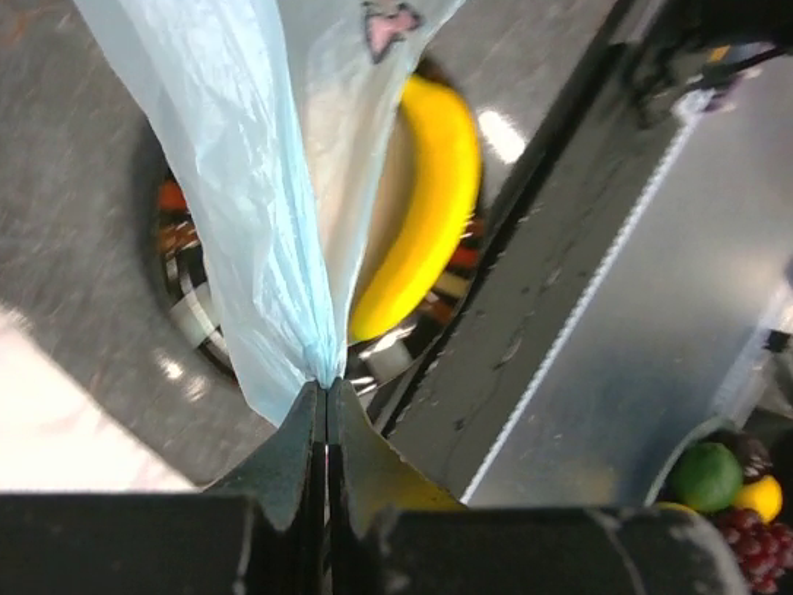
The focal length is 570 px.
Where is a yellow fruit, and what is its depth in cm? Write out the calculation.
Position in the image: (447, 155)
Endpoints: (399, 320), (452, 91)
Span in the image = √((452 - 399)² + (320 - 91)²) = 235 px
True span ≈ 13.8 cm
Distance = focal length · true span / span in the image = 570 · 13.8 / 235 = 33.5 cm
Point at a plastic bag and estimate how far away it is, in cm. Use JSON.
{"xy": [265, 72], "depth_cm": 14.4}
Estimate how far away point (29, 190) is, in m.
0.27
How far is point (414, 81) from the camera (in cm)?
32.1
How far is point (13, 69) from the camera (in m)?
0.25
